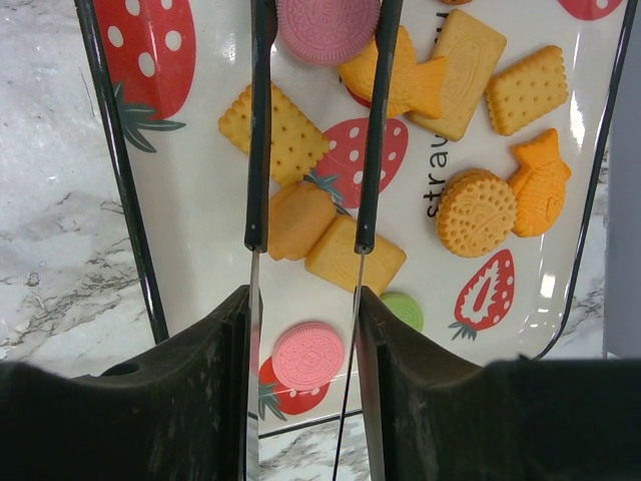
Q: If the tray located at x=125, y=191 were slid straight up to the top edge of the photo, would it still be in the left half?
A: yes
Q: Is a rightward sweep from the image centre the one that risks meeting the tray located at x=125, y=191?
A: no
